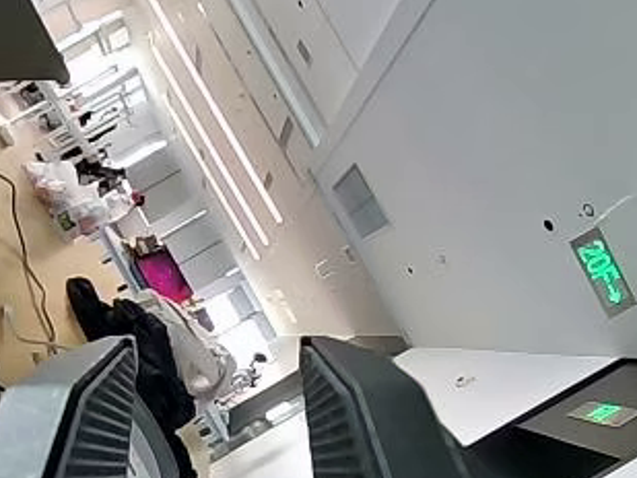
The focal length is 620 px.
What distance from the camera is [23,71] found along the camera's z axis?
84.9 cm

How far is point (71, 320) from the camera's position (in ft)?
3.169

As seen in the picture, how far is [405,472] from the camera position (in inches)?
2.54

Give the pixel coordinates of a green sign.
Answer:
(596,266)

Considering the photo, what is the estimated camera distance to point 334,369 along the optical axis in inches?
3.26

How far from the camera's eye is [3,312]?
66.1cm
